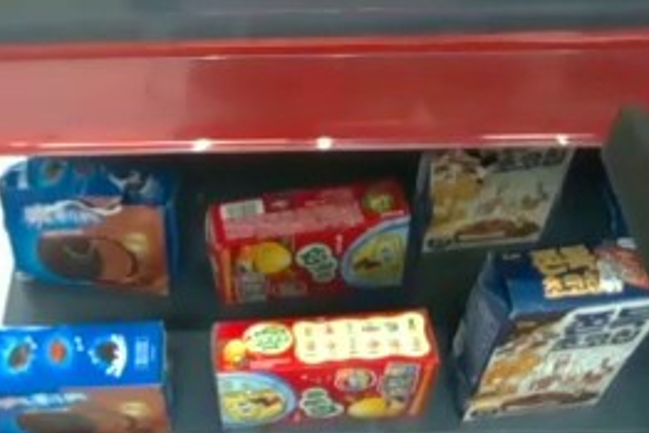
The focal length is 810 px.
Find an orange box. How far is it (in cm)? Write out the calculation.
Location: (305, 369)
Endpoints: (217, 376), (437, 361)
Size in the image = √((437 - 217)² + (376 - 361)²) = 221 px
Actual size ≈ 14.1 cm
Depth = focal length · actual size / size in the image = 810 · 14.1 / 221 = 51.7 cm
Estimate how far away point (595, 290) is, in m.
0.471
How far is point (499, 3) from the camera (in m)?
0.274
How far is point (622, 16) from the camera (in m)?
0.271
